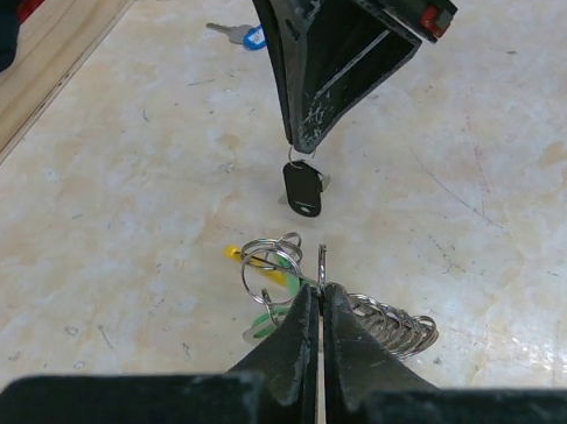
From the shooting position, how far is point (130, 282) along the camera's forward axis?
0.313 m

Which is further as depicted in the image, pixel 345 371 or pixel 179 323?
pixel 179 323

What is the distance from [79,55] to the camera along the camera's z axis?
450 mm

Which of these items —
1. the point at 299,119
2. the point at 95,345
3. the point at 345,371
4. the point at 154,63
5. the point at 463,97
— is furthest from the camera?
the point at 154,63

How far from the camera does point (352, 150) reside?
337mm

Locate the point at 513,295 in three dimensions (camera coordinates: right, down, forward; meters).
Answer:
(0.136, 0.049, 0.257)

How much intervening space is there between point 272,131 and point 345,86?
142 mm

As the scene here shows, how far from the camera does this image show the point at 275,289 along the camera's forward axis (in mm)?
289

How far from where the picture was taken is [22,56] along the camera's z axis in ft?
1.301

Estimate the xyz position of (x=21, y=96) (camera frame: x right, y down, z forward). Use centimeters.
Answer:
(-21.8, -9.6, 40.3)

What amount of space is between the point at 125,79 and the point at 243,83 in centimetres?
11.3

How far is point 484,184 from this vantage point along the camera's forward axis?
0.301m

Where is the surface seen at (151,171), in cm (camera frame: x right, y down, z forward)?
(-10.1, -3.1, 36.3)

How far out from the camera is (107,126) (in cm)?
40.1

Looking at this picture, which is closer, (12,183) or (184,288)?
(184,288)

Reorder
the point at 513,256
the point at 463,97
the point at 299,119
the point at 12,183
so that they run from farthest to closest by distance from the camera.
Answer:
1. the point at 12,183
2. the point at 463,97
3. the point at 513,256
4. the point at 299,119

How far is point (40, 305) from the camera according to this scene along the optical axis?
1.038ft

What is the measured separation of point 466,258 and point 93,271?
0.249 m

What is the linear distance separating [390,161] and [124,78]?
25.8 centimetres

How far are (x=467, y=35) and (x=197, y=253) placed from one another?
0.286m

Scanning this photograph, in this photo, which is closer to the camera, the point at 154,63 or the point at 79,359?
the point at 79,359

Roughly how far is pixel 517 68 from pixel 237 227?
0.252 m

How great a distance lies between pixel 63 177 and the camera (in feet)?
1.238
